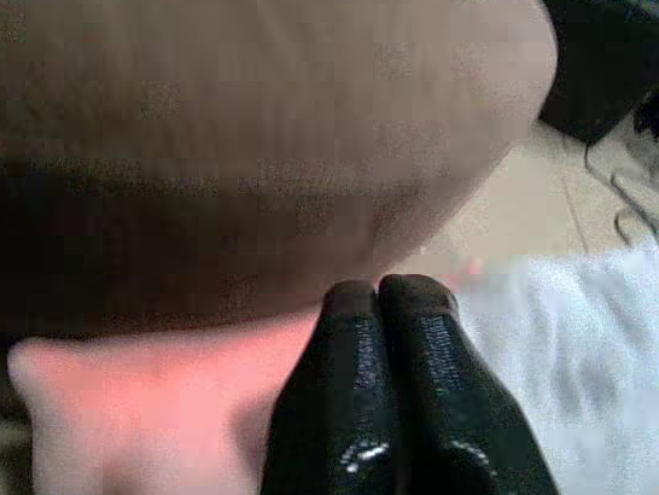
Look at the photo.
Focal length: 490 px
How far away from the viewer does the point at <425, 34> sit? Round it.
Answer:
Roughly 11 in.
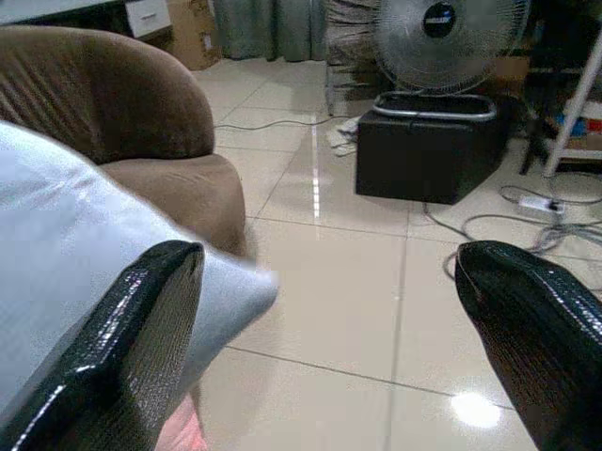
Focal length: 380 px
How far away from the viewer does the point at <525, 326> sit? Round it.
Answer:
Roughly 3 in.
